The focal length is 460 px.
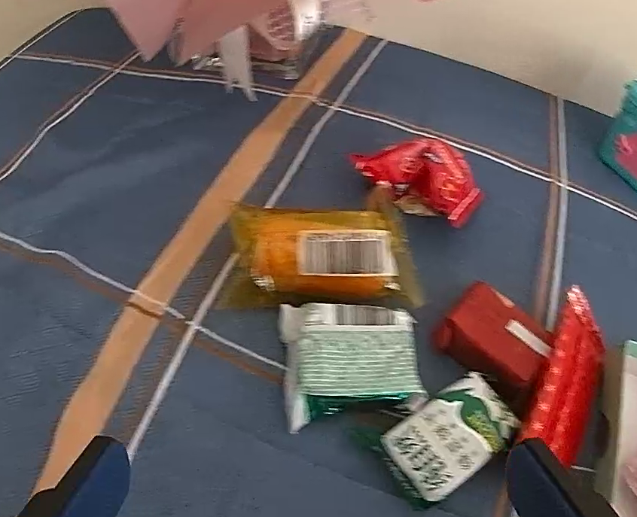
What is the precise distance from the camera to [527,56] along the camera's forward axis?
428mm

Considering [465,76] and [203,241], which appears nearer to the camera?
[203,241]

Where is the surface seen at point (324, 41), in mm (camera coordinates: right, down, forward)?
(7, -236, 462)

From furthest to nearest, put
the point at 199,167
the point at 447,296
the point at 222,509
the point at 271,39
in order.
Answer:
the point at 199,167, the point at 271,39, the point at 447,296, the point at 222,509

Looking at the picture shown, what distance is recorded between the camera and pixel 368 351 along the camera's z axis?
8.86 inches

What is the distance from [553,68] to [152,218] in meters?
0.426

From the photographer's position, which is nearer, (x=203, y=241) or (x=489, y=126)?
(x=203, y=241)

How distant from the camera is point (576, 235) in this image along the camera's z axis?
0.311 m

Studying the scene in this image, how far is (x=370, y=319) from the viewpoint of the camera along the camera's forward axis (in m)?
0.235

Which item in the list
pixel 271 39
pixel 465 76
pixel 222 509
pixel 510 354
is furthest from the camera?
pixel 465 76

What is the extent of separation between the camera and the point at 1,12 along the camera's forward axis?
566 millimetres

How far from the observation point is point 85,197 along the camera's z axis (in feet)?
1.012

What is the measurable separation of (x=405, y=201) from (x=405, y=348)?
116mm

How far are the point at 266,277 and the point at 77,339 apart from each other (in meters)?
0.119

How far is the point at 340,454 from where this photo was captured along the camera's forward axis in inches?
8.46

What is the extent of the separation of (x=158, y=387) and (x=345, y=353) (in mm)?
102

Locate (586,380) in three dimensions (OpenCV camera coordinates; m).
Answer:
(0.155, 0.066, 0.227)

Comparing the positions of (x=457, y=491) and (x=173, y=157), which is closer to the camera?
(x=457, y=491)

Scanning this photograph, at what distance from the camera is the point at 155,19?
27.8 centimetres

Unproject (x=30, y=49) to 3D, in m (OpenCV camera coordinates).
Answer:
(-0.367, -0.283, 0.471)

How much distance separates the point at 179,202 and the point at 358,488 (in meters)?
0.215

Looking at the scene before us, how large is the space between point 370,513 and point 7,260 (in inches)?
11.21

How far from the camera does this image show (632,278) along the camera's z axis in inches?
11.53
